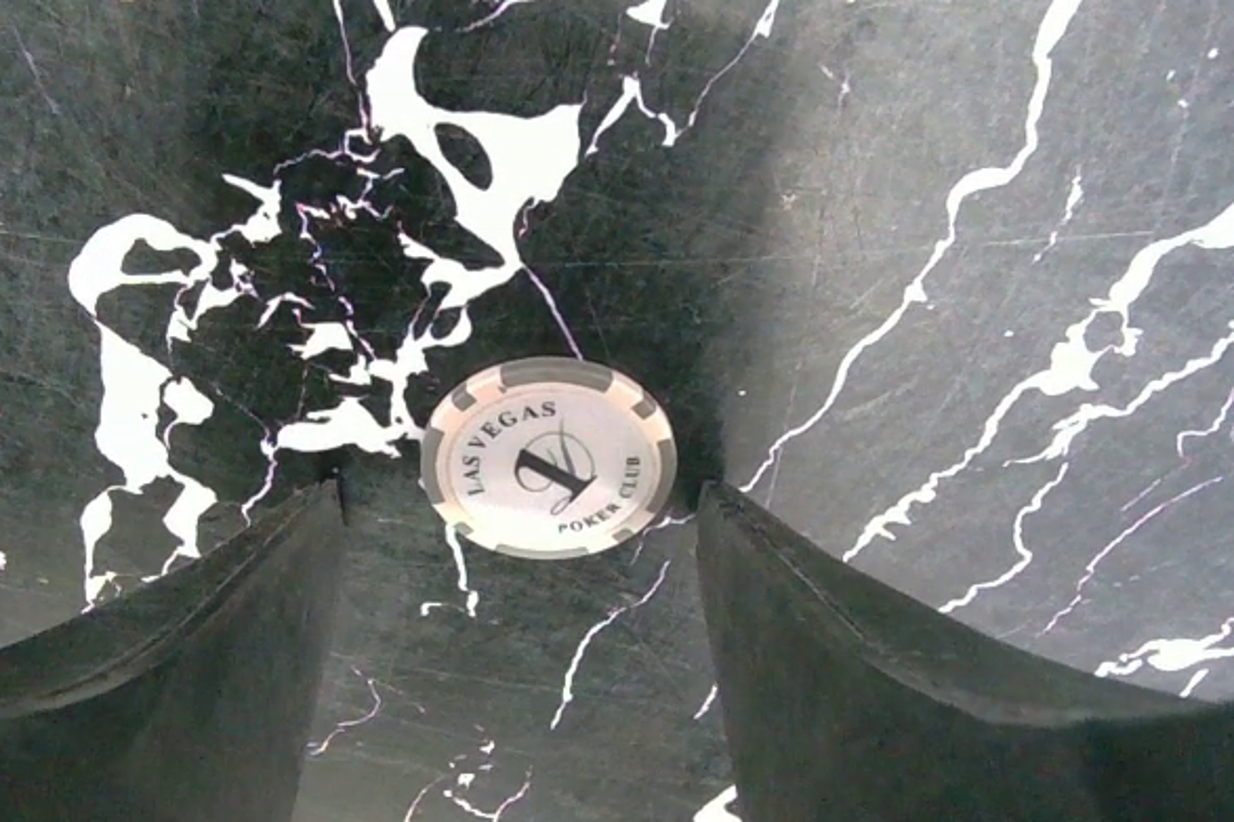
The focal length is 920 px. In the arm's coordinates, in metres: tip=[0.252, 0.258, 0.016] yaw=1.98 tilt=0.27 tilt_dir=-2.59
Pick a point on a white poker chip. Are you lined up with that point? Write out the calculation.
White poker chip: pixel (549, 444)
Spot straight below the gripper: (517, 495)
Error right in the picture ≈ 0.004 m
Error up in the picture ≈ 0.012 m
Picture right, in the arm's axes = (cos(yaw), sin(yaw)) = (cos(1.98), sin(1.98)) = (-0.398, 0.917)
Picture up, in the arm's axes = (-sin(yaw), cos(yaw)) = (-0.917, -0.398)
Move = error right · picture right + error up · picture up = 0.004 · (-0.398, 0.917) + 0.012 · (-0.917, -0.398) = (-0.013, -0.001) m
New position = tip + move = (0.252, 0.258) + (-0.013, -0.001) = (0.239, 0.257) m
Distance to move = √((-0.013)² + (-0.001)²) = 0.013 m
Lined up (within 0.02 m)? 0.013 < 0.02, so yes
